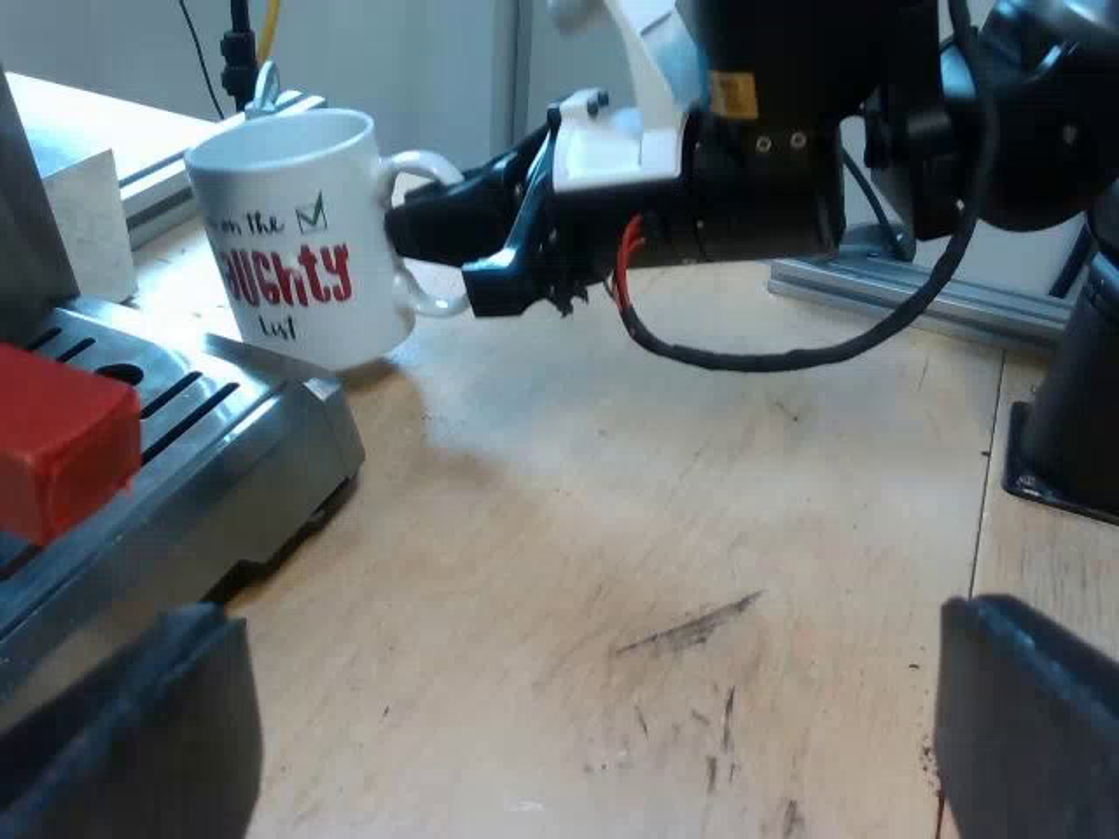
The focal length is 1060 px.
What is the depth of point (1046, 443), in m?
0.479
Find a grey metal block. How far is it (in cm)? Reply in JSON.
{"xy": [79, 219], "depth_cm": 49.2}
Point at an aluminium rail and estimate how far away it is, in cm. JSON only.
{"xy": [1006, 312], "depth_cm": 58.1}
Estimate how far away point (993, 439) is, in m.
0.512
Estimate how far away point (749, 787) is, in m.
0.338
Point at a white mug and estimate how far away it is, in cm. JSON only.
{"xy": [298, 236], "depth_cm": 43.6}
